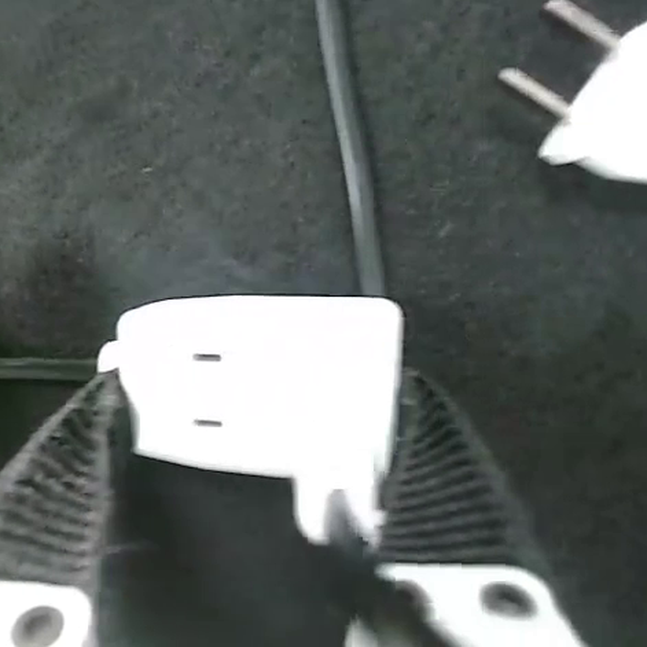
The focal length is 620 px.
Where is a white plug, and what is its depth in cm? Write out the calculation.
Position in the image: (631, 128)
Edge pixels: (592, 172), (631, 30)
Apparent span = √((631 - 592)² + (172 - 30)²) = 147 px
True span ≈ 2.5 cm
Depth = focal length × true span / apparent span = 620 × 2.5 / 147 = 10.5 cm
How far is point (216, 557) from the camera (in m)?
0.134
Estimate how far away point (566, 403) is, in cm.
11.7
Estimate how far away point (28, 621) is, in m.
0.074
